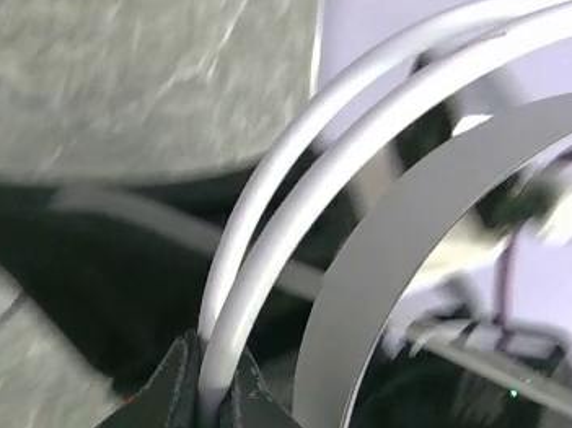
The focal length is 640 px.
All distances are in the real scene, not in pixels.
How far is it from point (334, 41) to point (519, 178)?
0.601m

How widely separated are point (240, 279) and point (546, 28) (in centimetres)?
7.2

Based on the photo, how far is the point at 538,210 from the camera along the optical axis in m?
0.194

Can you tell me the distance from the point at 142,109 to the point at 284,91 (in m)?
0.216

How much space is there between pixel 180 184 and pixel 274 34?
0.450 metres

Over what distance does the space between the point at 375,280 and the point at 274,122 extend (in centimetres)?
52.6

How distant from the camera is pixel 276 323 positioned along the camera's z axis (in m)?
0.200

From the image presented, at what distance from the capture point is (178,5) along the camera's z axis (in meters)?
0.501

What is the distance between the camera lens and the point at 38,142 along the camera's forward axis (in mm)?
398

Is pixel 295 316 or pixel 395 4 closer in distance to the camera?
pixel 295 316

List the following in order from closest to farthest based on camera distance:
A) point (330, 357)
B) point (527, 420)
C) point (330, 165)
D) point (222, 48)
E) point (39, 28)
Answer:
point (330, 165)
point (330, 357)
point (527, 420)
point (39, 28)
point (222, 48)

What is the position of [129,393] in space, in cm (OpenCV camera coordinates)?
(-5.2, 6.0, 20.7)

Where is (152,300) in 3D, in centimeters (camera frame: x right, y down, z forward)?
(-4.3, 2.8, 19.9)

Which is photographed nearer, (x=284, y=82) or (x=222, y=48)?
(x=222, y=48)

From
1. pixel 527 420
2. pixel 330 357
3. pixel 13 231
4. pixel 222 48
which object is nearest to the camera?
pixel 330 357

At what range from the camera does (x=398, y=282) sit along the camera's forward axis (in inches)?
5.37

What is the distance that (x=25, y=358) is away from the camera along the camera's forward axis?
0.411m

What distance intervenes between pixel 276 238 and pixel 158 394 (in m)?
0.035

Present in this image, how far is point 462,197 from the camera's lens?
0.453 ft

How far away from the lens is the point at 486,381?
230 mm

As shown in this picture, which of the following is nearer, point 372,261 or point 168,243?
point 372,261

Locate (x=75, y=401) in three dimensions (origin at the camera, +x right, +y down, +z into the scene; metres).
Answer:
(-0.157, 0.140, 0.457)

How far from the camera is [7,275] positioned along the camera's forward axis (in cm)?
19.3
